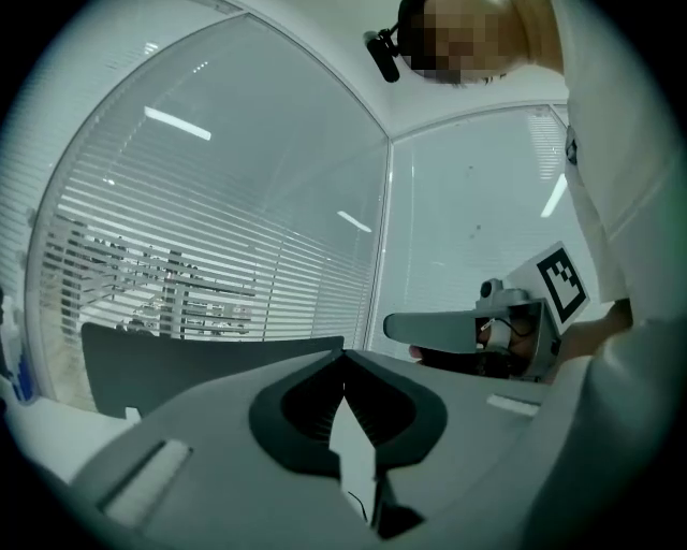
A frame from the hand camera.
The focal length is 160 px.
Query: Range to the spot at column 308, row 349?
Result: Approximately 51.6 cm.
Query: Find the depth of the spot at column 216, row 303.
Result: Approximately 34.1 cm.
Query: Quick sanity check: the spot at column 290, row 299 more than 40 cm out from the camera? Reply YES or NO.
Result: YES.
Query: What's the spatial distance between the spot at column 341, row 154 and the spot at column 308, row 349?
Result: Approximately 83.6 cm.
